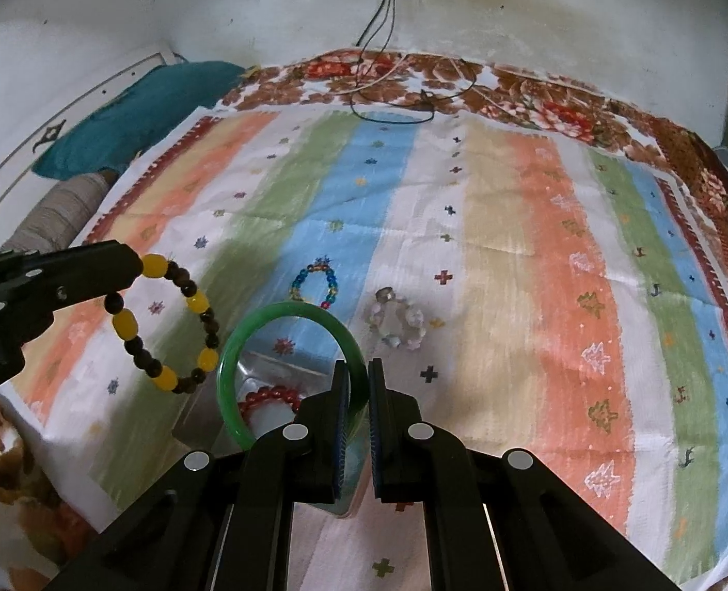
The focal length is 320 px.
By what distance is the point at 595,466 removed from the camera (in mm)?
200

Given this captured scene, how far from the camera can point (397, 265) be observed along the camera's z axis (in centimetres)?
35.4

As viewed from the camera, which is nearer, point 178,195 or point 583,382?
point 583,382

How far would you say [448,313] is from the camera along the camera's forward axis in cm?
31.2

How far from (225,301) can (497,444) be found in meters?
0.313

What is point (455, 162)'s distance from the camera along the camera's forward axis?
47.9 centimetres

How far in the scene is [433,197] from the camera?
419mm

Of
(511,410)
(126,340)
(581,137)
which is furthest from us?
(581,137)

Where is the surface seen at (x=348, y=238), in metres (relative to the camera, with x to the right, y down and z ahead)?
(-0.019, -0.070, 0.387)

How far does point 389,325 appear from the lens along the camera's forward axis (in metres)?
0.309

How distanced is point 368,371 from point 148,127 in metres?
0.871

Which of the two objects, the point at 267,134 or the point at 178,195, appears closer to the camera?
the point at 178,195

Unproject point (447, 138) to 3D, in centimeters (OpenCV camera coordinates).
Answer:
(15.8, -29.7, 53.3)

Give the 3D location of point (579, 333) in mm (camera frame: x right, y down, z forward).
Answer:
(235, 41, 287)

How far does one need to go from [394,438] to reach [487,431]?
201 mm

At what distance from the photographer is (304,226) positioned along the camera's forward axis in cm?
40.6

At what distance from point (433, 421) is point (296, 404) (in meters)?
0.118

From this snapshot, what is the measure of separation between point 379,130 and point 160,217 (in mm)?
437

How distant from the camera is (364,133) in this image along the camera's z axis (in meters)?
0.557

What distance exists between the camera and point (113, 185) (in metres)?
0.526

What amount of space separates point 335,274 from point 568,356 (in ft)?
0.882

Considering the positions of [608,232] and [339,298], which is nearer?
[339,298]

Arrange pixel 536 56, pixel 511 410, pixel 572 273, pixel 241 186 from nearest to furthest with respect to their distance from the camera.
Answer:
pixel 511 410
pixel 572 273
pixel 241 186
pixel 536 56
